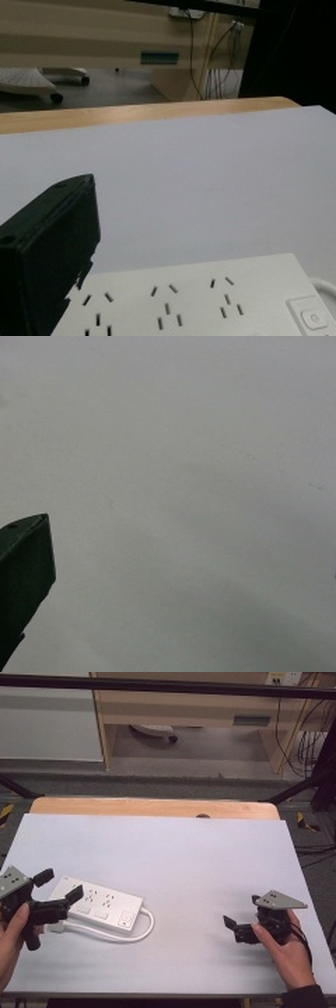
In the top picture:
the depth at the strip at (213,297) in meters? 0.2 m
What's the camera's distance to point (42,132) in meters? 0.4 m
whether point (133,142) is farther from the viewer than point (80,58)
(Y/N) N
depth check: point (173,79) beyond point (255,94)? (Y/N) Y
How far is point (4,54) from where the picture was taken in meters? 1.3 m
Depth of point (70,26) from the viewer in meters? 1.4 m
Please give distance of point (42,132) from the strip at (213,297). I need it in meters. 0.3 m
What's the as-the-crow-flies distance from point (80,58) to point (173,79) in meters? 0.6 m
